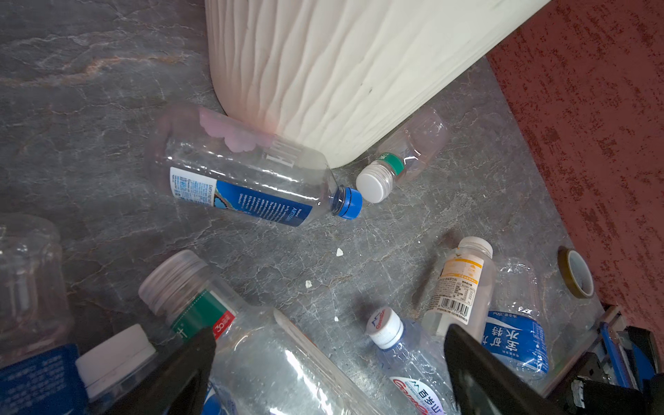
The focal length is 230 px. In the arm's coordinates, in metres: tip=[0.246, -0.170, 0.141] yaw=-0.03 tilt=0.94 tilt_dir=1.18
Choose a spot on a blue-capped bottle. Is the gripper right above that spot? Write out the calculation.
Blue-capped bottle: at (251, 183)
Going straight down, the gripper lands at: (276, 329)
Offset right in the picture ≈ -0.029 m
Offset up in the picture ≈ 0.094 m
Picture right, in the arm's axes = (cos(yaw), sin(yaw)) = (cos(-0.03), sin(-0.03)) = (1.000, -0.030)
Picture up, in the arm's axes = (-sin(yaw), cos(yaw)) = (0.030, 1.000)
Move = offset right · picture right + offset up · picture up = -0.029 · (1.000, -0.030) + 0.094 · (0.030, 1.000) = (-0.026, 0.095) m
Goal = tip + move = (0.246, -0.170) + (-0.026, 0.095) = (0.220, -0.075) m
Distance to move = √((-0.026)² + 0.095²) = 0.098 m
Lined up (within 0.02 m)? 0.098 ≥ 0.02, so no
